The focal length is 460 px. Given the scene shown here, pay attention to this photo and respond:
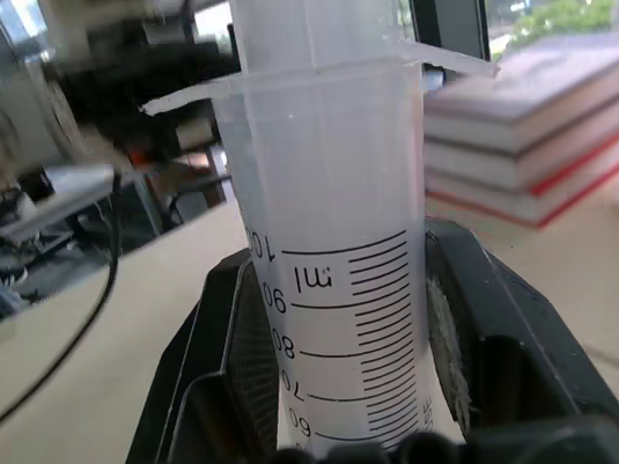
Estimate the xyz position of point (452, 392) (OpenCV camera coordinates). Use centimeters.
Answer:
(2.2, 2.5, 7.1)

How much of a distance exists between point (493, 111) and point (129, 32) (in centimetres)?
32.4

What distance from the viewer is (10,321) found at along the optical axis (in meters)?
0.427

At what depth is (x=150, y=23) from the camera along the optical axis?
0.571 ft

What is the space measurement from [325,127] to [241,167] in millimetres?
15

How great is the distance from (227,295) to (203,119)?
0.144 metres

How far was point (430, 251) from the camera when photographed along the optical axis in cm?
8.0

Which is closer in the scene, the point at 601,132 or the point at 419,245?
the point at 419,245

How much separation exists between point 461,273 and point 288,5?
1.83 inches

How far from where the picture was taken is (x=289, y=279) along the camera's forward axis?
0.250 feet

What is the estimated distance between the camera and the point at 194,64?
18.9cm

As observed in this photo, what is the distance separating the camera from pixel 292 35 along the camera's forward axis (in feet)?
0.216

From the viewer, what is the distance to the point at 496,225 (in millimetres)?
430

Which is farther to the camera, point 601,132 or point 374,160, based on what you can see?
point 601,132

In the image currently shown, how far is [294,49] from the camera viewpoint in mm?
66

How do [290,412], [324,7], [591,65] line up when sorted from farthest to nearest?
1. [591,65]
2. [290,412]
3. [324,7]

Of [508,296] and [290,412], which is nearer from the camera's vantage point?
[508,296]

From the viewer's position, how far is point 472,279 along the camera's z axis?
68 mm

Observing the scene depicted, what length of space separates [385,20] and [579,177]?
0.460m

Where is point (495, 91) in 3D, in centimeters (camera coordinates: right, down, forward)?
(18.3, -13.8, 44.9)

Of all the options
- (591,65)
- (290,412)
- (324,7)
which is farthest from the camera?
(591,65)

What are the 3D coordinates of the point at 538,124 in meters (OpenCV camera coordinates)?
(0.205, -0.097, 0.410)

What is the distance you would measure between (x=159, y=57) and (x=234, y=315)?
0.464 feet
